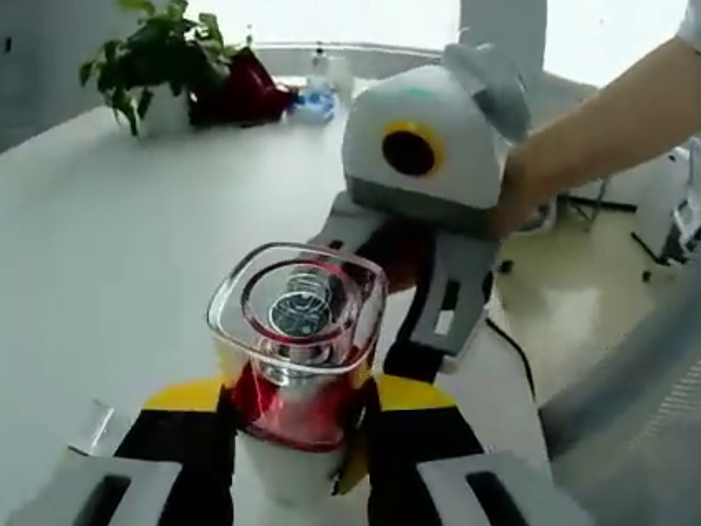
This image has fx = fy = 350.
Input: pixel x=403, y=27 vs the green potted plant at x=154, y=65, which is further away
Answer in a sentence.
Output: Measured from the camera, the farther of pixel x=403, y=27 and the green potted plant at x=154, y=65 is pixel x=403, y=27.
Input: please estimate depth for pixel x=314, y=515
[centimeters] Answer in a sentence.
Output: In this image, the depth of pixel x=314, y=515 is roughly 16.8 centimeters.
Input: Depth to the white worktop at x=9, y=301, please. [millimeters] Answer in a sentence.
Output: The z-distance from the camera to the white worktop at x=9, y=301 is 243 millimeters.
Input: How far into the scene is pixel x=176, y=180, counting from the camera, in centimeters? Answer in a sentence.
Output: Along the camera's viewing axis, pixel x=176, y=180 is 50.4 centimeters out.
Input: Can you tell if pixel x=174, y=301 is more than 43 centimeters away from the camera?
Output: No.
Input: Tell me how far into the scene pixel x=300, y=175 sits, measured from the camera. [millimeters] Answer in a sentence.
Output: Pixel x=300, y=175 is at a depth of 547 millimeters.
